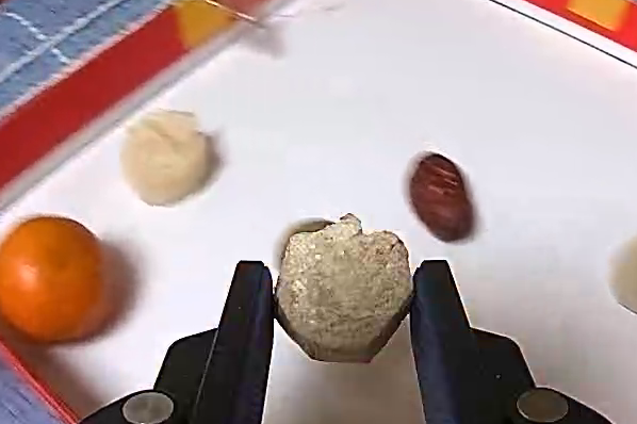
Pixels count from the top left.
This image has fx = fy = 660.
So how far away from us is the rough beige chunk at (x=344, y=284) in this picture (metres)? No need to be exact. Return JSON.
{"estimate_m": 0.11}
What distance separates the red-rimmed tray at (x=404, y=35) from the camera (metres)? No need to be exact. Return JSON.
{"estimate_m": 0.28}
